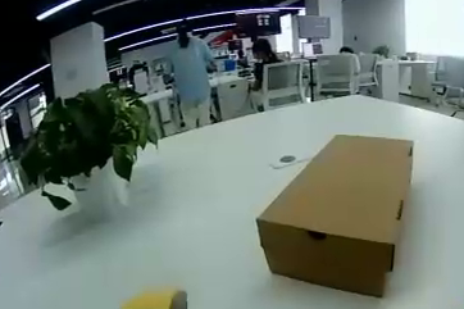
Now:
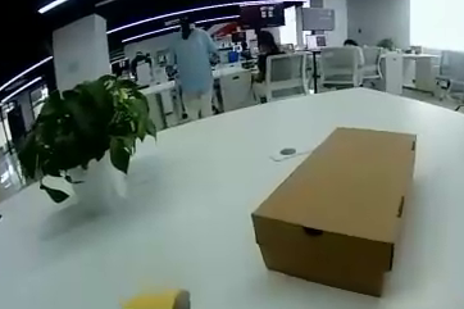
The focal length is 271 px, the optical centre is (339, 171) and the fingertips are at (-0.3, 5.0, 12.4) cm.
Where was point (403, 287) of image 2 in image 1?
[403, 289]
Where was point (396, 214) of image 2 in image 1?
[396, 217]
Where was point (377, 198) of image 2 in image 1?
[377, 202]
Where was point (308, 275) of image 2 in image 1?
[311, 277]
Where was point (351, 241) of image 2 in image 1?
[354, 243]
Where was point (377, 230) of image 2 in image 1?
[377, 233]
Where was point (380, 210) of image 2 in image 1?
[380, 214]
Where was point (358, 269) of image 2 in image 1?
[360, 272]
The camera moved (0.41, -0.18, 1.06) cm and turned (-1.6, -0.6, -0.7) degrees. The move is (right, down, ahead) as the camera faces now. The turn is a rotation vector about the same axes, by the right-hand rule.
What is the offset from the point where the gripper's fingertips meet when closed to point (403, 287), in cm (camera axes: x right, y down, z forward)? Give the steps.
Match in image 1: (403, 289)
Lens distortion: too large to triangulate
Depth: about 29.5 cm
Right of the camera: about 7.6 cm
Down from the camera: about 13.8 cm
From the fingertips = (right, down, depth) - fingertips = (7.6, 13.8, 29.5) - (-0.3, 5.0, 12.4) = (7.9, 8.8, 17.1) cm
Would closing now pinch that exact spot? no
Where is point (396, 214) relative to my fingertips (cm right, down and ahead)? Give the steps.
Match in image 1: (396, 217)
Lens distortion: small
Without the rotation = (396, 217) rotated by (1.6, 0.6, 0.7) degrees = (398, 210)
Parallax in y = 210 - 214 = -4 px, too small to triangulate
Depth: about 27.8 cm
Right of the camera: about 6.0 cm
Down from the camera: about 4.6 cm
From the fingertips = (right, down, depth) - fingertips = (6.0, 4.6, 27.8) - (-0.3, 5.0, 12.4) = (6.3, -0.4, 15.4) cm
Would closing now pinch that exact spot? no
